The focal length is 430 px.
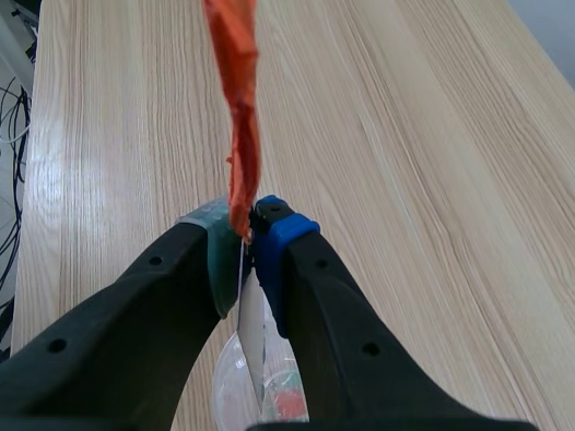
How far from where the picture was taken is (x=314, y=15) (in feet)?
1.760

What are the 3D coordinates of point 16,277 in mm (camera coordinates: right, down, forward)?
(-236, 54, 373)

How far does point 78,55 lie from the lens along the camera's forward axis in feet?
1.650

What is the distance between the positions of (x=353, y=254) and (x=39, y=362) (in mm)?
335

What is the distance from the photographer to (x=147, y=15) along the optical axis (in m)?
0.536

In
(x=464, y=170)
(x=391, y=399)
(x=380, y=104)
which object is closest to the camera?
(x=391, y=399)

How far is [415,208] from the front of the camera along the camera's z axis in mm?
405

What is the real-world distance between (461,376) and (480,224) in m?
0.141

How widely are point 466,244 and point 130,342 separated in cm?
36.6

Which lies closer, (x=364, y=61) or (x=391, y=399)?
(x=391, y=399)

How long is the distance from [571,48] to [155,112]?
0.774 m

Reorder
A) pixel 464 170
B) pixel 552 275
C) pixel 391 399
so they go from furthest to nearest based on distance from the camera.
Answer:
1. pixel 464 170
2. pixel 552 275
3. pixel 391 399

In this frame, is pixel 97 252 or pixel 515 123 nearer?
pixel 97 252

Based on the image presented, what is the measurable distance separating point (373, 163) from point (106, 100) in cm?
29.8

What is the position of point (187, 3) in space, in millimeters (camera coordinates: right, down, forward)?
(-130, -277, 547)

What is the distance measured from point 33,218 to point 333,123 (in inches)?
12.18

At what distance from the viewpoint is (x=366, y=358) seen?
2.59 inches

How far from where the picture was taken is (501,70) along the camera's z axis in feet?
1.616

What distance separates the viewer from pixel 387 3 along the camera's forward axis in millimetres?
549

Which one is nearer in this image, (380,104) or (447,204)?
(447,204)

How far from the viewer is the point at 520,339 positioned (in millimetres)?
348

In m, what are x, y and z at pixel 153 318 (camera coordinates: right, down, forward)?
(-0.025, 0.020, 0.082)

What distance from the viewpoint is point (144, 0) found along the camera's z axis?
550 mm
